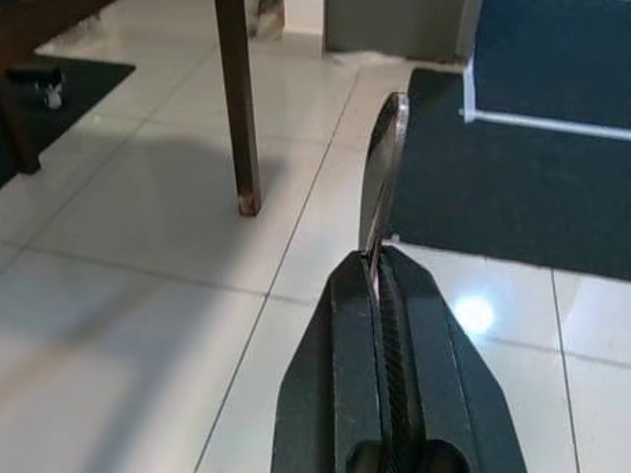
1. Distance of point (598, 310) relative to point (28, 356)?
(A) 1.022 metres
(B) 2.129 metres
A
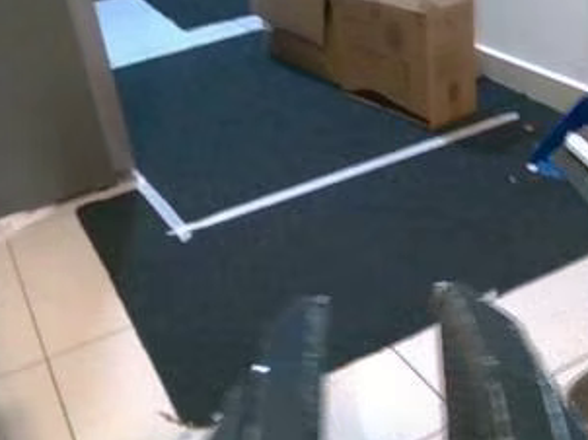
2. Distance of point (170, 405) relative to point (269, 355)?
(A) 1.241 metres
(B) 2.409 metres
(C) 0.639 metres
A
